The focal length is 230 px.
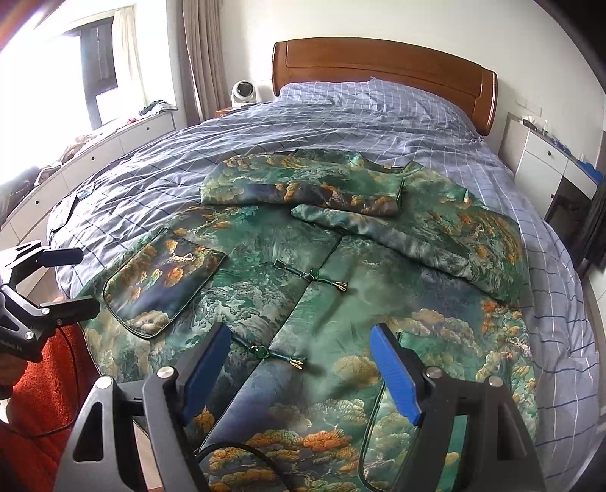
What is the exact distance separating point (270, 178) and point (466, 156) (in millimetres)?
809

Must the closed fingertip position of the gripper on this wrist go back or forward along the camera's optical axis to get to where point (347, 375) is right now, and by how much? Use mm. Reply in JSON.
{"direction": "forward", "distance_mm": 27}

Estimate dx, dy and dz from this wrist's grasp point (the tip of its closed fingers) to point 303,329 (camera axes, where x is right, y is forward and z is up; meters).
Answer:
(0.003, 0.058, -0.020)

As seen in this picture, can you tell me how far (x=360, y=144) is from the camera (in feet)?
2.105

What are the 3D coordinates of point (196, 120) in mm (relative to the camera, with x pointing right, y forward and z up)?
(-1052, 1916, 1459)

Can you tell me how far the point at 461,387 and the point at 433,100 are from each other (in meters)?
1.655

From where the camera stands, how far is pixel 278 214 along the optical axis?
309 millimetres

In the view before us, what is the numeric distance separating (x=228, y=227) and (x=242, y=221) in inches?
0.84

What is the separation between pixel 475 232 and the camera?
255 mm

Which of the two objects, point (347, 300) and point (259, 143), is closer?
point (347, 300)

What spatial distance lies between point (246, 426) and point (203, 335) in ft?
0.291

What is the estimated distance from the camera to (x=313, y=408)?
0.141 m

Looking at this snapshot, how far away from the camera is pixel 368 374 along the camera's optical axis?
0.156m

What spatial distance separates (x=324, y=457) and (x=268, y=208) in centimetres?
29.9

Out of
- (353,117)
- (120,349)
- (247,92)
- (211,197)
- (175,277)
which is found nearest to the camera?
(120,349)

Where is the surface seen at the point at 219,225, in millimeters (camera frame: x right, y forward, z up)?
(-106, 297, 49)

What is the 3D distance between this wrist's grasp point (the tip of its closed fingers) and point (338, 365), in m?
0.059

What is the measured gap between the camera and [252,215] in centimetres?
30.7

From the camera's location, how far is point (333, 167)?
37.5 centimetres

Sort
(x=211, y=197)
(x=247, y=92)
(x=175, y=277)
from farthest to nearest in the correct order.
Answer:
(x=247, y=92), (x=211, y=197), (x=175, y=277)

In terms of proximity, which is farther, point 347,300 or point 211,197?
point 211,197

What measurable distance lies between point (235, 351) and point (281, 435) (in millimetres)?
78

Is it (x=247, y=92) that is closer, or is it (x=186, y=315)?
(x=186, y=315)

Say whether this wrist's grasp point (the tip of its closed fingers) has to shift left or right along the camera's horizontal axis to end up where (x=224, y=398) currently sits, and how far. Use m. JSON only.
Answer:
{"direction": "left", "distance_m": 0.056}

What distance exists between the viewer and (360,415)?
13.5 centimetres

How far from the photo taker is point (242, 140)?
2.038 feet

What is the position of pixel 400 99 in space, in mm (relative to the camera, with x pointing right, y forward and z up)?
(629, 1077, 1002)
